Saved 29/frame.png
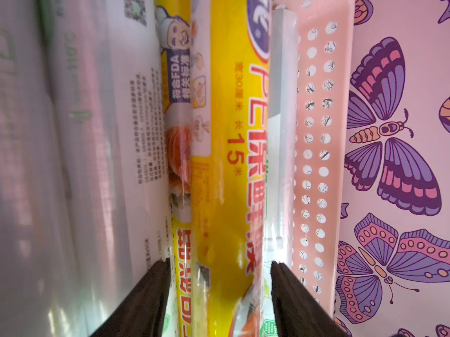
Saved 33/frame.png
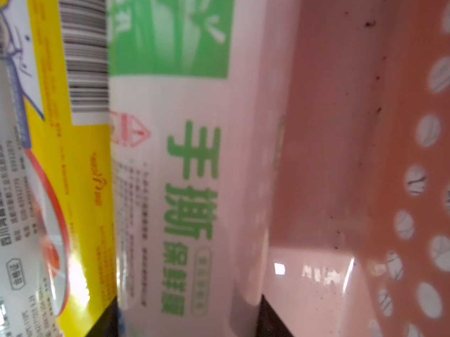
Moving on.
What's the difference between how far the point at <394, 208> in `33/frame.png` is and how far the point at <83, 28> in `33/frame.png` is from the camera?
Approximately 3.1 cm.

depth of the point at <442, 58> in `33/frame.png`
Around 7.9 cm.

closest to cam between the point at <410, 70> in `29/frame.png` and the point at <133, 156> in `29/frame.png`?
The point at <133, 156> in `29/frame.png`, I think.

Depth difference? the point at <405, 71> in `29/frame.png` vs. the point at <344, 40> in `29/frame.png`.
Around 19.8 cm, I think.

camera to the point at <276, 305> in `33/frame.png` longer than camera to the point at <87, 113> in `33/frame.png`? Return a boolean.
true

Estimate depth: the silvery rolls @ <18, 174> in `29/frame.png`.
About 6.0 cm from the camera.

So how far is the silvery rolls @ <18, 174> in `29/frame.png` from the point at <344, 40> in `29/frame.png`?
I'd say 21.4 cm.

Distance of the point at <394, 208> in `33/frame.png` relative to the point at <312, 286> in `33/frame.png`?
Close to 5.2 cm.

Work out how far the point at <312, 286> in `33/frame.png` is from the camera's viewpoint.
The depth is 12.3 cm.

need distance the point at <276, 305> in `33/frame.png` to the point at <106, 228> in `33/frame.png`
It's about 9.4 cm.

